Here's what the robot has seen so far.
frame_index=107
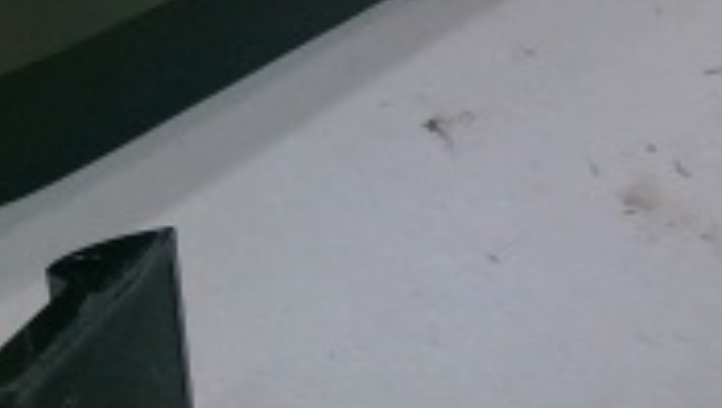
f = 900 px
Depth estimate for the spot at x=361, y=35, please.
Approx. 0.247 m
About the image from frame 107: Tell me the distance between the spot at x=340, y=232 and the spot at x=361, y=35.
Approx. 0.075 m
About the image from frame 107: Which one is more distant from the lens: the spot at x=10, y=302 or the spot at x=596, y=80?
The spot at x=596, y=80
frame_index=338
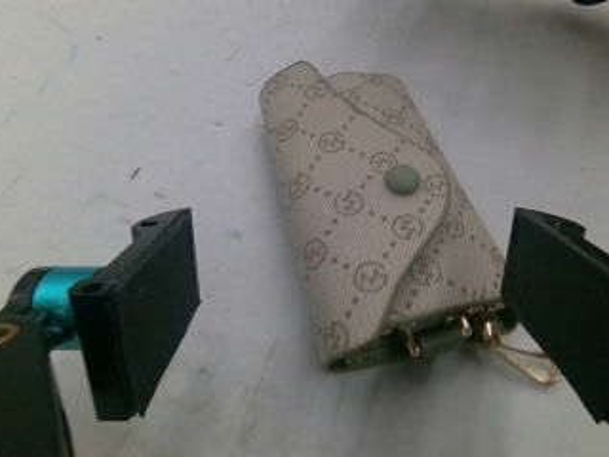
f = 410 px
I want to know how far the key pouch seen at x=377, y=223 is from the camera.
Approx. 0.113 m
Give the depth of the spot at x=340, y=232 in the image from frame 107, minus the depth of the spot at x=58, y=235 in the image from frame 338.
0.053 m
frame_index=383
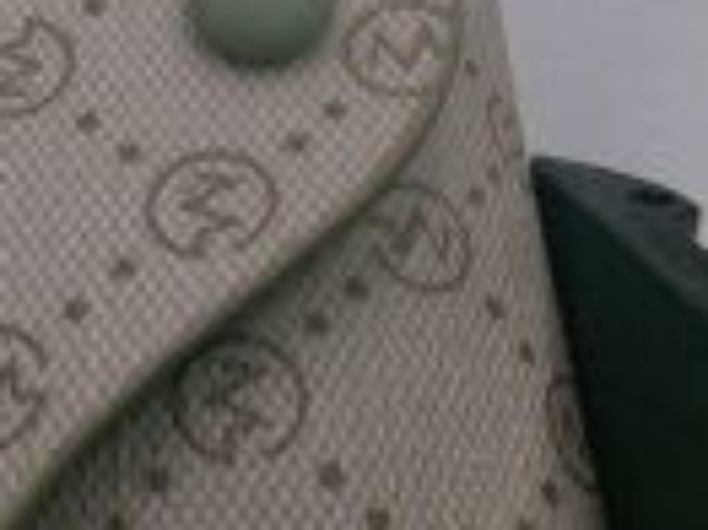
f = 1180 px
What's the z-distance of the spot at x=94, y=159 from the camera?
Approx. 0.077 m
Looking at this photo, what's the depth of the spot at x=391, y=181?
Approx. 0.077 m
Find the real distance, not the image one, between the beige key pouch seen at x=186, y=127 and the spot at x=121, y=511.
Approx. 0.025 m
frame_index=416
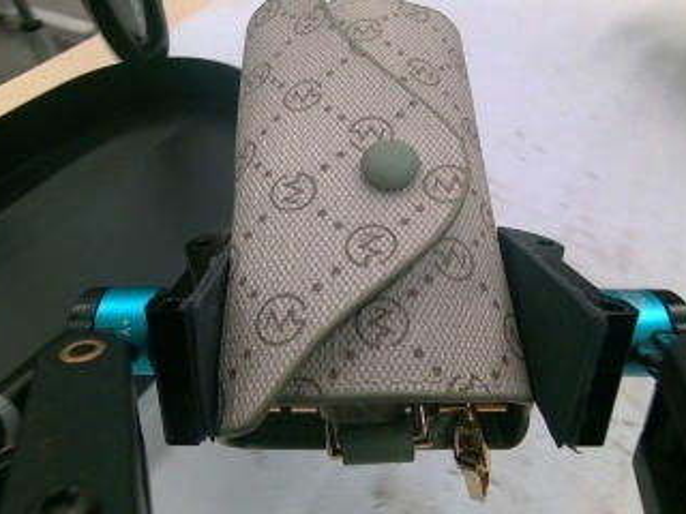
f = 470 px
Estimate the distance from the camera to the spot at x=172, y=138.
Approx. 0.271 m
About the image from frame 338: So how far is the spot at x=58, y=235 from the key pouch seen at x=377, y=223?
Approx. 0.106 m
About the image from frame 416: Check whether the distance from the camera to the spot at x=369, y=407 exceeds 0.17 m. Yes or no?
No
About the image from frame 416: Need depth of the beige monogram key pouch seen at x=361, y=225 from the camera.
Approx. 0.075 m
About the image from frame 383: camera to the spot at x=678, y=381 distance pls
Approx. 0.083 m
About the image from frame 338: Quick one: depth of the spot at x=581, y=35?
Approx. 0.236 m
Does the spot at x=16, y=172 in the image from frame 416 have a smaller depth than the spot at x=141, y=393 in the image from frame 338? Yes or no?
No
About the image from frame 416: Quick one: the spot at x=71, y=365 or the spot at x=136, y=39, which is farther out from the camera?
The spot at x=136, y=39
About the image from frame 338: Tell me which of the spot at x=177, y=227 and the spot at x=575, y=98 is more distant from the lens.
The spot at x=575, y=98
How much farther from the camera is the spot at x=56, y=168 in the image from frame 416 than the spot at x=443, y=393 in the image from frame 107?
0.088 m
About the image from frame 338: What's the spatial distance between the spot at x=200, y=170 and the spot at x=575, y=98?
Approx. 0.184 m
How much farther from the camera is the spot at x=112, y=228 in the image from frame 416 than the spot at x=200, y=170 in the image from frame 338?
0.068 m
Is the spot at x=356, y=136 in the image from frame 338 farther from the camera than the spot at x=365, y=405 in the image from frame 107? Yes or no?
No
